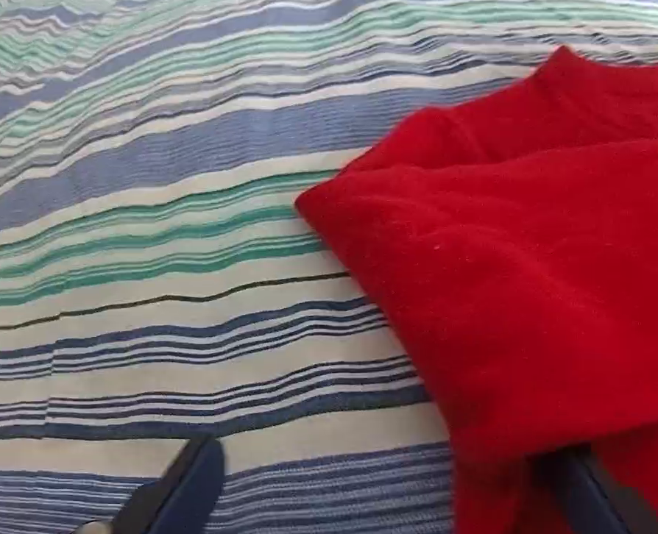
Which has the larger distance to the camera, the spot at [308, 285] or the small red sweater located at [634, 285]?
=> I'd go with the spot at [308, 285].
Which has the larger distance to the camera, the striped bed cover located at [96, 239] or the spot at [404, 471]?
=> I'd go with the striped bed cover located at [96, 239].
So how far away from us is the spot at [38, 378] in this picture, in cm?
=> Looks like 17.6 cm.
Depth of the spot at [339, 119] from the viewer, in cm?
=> It's about 24.7 cm away.
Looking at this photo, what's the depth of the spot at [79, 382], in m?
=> 0.170 m.
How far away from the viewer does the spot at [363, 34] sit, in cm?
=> Somewhere near 32.7 cm.
